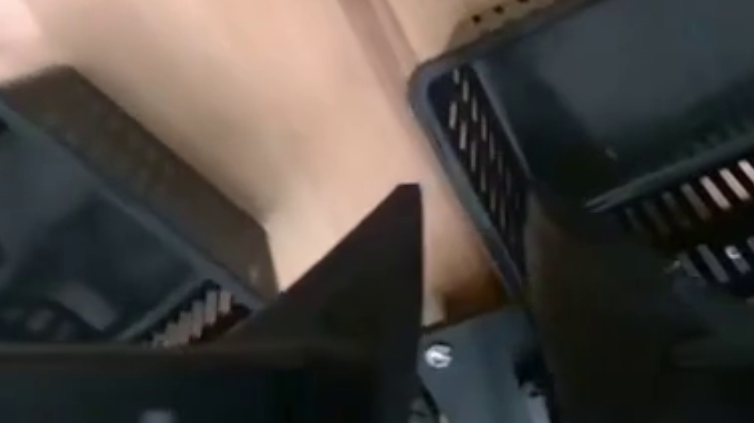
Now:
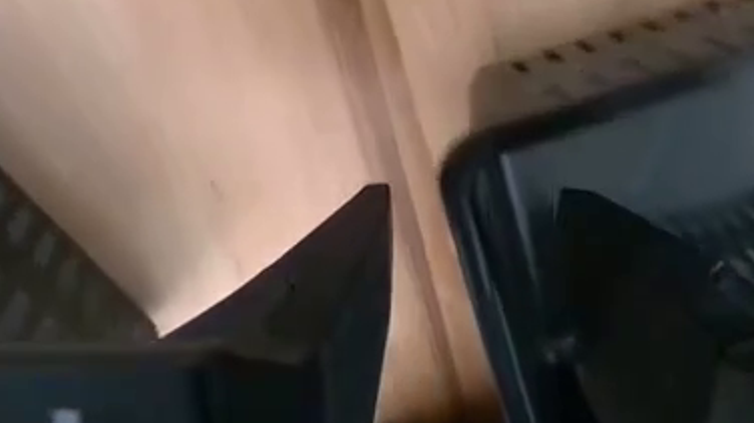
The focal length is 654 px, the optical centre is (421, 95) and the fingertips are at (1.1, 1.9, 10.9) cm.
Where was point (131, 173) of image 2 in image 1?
[232, 127]
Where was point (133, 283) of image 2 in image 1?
[246, 202]
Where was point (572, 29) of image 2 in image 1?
out of view
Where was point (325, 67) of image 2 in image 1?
[351, 41]
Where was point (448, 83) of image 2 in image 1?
[435, 38]
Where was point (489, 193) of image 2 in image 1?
[453, 107]
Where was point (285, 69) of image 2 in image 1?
[324, 46]
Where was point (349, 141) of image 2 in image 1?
[376, 91]
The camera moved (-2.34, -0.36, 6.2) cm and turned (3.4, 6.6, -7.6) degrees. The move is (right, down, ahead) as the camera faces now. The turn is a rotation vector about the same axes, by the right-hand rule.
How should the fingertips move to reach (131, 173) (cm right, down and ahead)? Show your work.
Match in image 1: (232, 127)
Lens distortion: small
With the camera's turn undone = (232, 127) rotated by (-3.4, -6.6, 7.6) degrees = (141, 137)
Parallax in y = 137 - 173 = -36 px
Pixels from centre = 137 - 95 = 42 px
Depth = (focal length * move down - pixels from centre * move ahead) / parallax = (654 * (-0.36) - 42 * 6.2) / (-36) = (-235.44 - 260.4) / (-36) = -495.84 / (-36) = 13.8 cm
Right of the camera = (x - centre x) * depth / focal length = (131 - 421) * 13.8 / 654 = -6.1 cm
Down from the camera = (y - centre y) * depth / focal length = (173 - 95) * 13.8 / 654 = 1.6 cm
From the fingertips = (right, down, depth) - fingertips = (-6.1, 1.6, 13.8) - (1.1, 1.9, 10.9) = (-7.2, -0.3, 2.9) cm
Is that point where the fingertips would close? no
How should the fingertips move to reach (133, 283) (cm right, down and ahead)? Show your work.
Match in image 1: (246, 202)
Lens distortion: small
With the camera's turn undone = (246, 202) rotated by (-3.4, -6.6, 7.6) degrees = (144, 217)
Parallax in y = 217 - 283 = -66 px
Pixels from centre = 217 - 95 = 122 px
Depth = (focal length * move down - pixels from centre * move ahead) / parallax = (654 * (-0.36) - 122 * 6.2) / (-66) = (-235.44 - 756.4) / (-66) = -991.84 / (-66) = 15.0 cm
Right of the camera = (x - centre x) * depth / focal length = (133 - 421) * 15.0 / 654 = -6.6 cm
Down from the camera = (y - centre y) * depth / focal length = (283 - 95) * 15.0 / 654 = 4.3 cm
From the fingertips = (right, down, depth) - fingertips = (-6.6, 4.3, 15.0) - (1.1, 1.9, 10.9) = (-7.7, 2.4, 4.1) cm
Is that point where the fingertips would close? no
